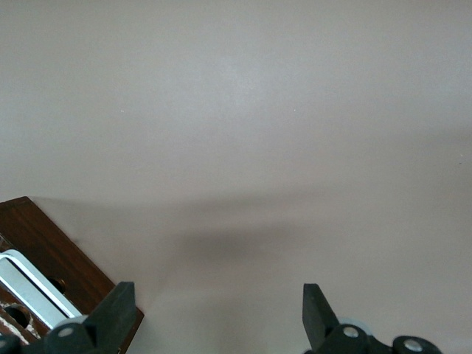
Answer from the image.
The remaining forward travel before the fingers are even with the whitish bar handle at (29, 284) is 10 inches.
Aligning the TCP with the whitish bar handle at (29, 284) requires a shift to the left.
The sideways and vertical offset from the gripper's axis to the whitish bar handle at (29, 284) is 12 inches to the left and 6 inches down.
